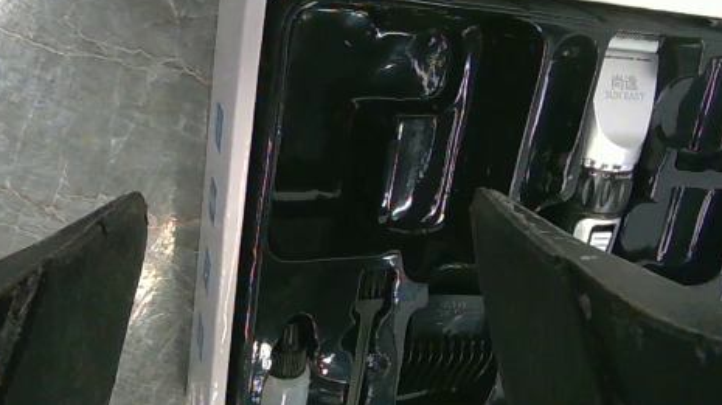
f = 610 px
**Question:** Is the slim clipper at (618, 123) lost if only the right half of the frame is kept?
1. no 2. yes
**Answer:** 1.

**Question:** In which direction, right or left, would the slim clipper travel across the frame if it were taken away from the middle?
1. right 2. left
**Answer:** 1.

